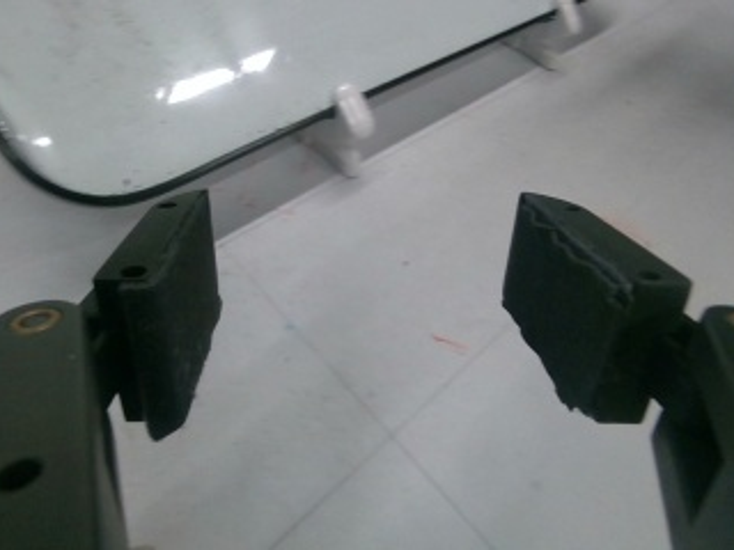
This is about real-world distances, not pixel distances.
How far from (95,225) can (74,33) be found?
0.222 feet

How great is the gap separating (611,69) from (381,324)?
258 mm

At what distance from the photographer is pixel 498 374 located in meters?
0.18

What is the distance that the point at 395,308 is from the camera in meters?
0.19

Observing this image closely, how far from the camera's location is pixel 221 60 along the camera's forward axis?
0.17m

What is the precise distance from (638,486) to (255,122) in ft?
0.59

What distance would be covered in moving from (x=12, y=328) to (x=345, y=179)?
16.5 cm

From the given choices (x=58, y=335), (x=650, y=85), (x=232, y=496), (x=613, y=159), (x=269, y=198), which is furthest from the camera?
(x=650, y=85)

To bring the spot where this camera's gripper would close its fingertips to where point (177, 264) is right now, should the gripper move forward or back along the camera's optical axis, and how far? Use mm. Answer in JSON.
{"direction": "back", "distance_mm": 23}

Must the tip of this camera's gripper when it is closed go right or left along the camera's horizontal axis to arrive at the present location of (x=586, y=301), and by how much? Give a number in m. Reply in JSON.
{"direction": "right", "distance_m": 0.041}

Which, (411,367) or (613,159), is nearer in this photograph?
(411,367)

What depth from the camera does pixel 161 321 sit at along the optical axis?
0.08 meters

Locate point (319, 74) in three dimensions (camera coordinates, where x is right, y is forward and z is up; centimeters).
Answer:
(-1.9, 19.4, 7.9)

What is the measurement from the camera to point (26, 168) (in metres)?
0.14

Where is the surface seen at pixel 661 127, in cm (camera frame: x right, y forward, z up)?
(17.2, 30.3, 8.7)

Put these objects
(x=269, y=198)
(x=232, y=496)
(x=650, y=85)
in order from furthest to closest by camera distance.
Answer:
(x=650, y=85) → (x=269, y=198) → (x=232, y=496)

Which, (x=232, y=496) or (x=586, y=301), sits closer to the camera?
(x=586, y=301)

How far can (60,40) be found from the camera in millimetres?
139

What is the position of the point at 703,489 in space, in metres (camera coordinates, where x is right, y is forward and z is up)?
(0.044, 0.068, -0.028)

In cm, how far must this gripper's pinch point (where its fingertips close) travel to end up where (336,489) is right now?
7.8

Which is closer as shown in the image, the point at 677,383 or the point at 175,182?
the point at 677,383

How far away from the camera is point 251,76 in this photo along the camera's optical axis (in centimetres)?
17.7

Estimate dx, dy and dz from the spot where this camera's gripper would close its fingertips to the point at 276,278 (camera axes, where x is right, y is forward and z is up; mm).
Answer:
(-31, 76, -6)

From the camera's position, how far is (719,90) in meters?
0.35

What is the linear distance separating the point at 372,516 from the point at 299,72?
157 mm

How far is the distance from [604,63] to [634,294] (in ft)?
1.02

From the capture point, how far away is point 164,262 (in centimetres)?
8.0
